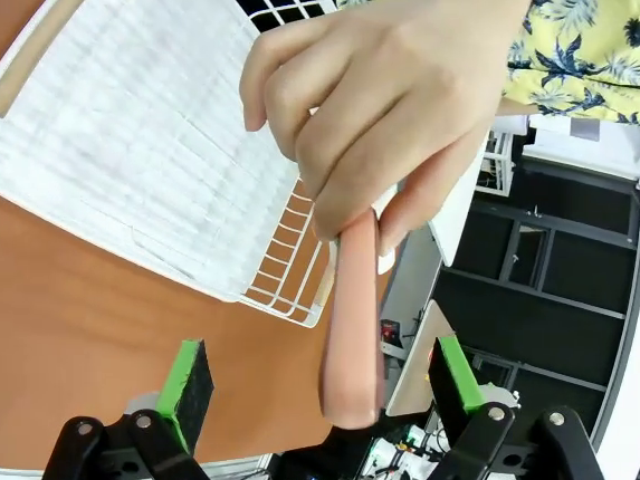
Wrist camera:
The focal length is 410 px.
Guess how far pixel (98, 248) is from the lens.
Answer:
~0.36 m
How far does pixel (576, 324) lie from the point of view of this shot?
Answer:
~4.17 m
Give the depth of pixel (57, 386) relative to the camera.
Answer:
~0.34 m
Estimate how far from the lens pixel (3, 97) is.
Answer:
~0.15 m
Pixel (529, 197) is how far from the camera?
Answer:
~4.88 m
distance from pixel (576, 324) to pixel (57, 386)?
Answer:
~5.19 m
